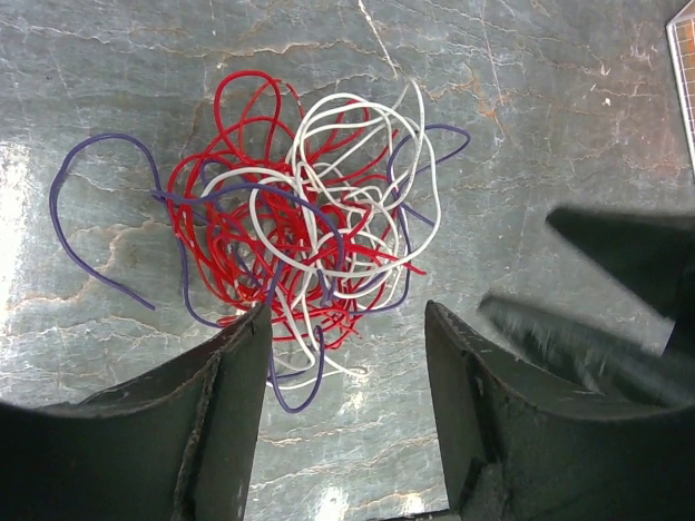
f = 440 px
distance the spot at <489, 203> and the spot at <669, 379>
Use centimetres.
19.3 cm
Give me the range from the camera to the spot at <489, 203>. Use centimetres.
30.6 cm
Is the spot at <46, 316> farther from the camera than the spot at <669, 379>?
yes
